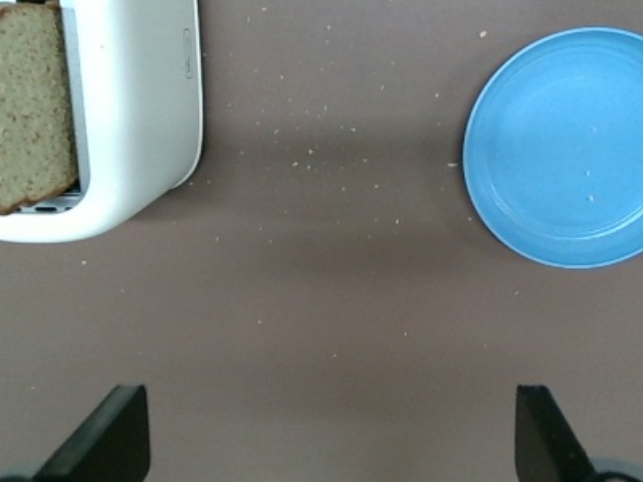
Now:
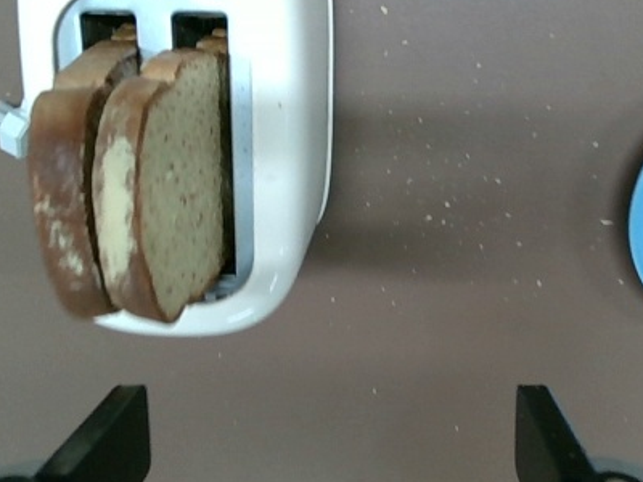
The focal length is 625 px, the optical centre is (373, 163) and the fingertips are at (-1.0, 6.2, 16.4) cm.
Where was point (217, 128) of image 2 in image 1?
[56, 68]
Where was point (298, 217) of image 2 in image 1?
[131, 141]
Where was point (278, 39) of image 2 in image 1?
out of view
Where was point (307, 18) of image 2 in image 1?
out of view
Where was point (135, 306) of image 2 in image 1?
out of view
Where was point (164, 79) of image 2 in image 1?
out of view
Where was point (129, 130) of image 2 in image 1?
out of view
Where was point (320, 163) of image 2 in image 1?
[183, 111]
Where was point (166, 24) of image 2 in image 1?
out of view
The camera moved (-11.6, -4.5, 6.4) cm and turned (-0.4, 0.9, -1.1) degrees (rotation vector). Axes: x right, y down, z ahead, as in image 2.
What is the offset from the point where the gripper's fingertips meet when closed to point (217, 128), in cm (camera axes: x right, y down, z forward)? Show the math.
Same point in image 1: (56, 68)
Lens distortion: small
Without the rotation = (56, 68) rotated by (0.4, -0.9, 1.1) degrees = (45, 57)
Shift in x = 45 - 217 = -172 px
Pixels from centre = 45 - 373 = -328 px
Depth = (focal length × move right - pixels from centre × move ahead) / shift = (625 × (-11.6) - (-328) × 6.4) / (-172) = (-7250 - (-2099.2)) / (-172) = -5150.8 / (-172) = 29.9 cm
Right of the camera = (x - centre x) × depth / focal length = (217 - 373) × 29.9 / 625 = -7.5 cm
Down from the camera = (y - centre y) × depth / focal length = (128 - 163) × 29.9 / 625 = -1.7 cm
Offset = (right, down, depth) - fingertips = (-7.5, -1.7, 29.9) - (-1.0, 6.2, 16.4) = (-6.5, -7.9, 13.5) cm
Between the fingers? no
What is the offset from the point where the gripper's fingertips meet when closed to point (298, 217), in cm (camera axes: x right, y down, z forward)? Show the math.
Same point in image 1: (131, 141)
Lens distortion: small
Without the rotation = (131, 141) rotated by (0.4, -0.9, 1.1) degrees = (120, 132)
Shift in x = 120 - 298 = -178 px
Pixels from centre = 120 - 373 = -253 px
Depth = (focal length × move right - pixels from centre × move ahead) / shift = (625 × (-11.6) - (-253) × 6.4) / (-178) = (-7250 - (-1619.2)) / (-178) = -5630.8 / (-178) = 31.6 cm
Right of the camera = (x - centre x) × depth / focal length = (298 - 373) × 31.6 / 625 = -3.8 cm
Down from the camera = (y - centre y) × depth / focal length = (217 - 163) × 31.6 / 625 = 2.7 cm
Offset = (right, down, depth) - fingertips = (-3.8, 2.7, 31.6) - (-1.0, 6.2, 16.4) = (-2.8, -3.5, 15.2) cm
Between the fingers? no
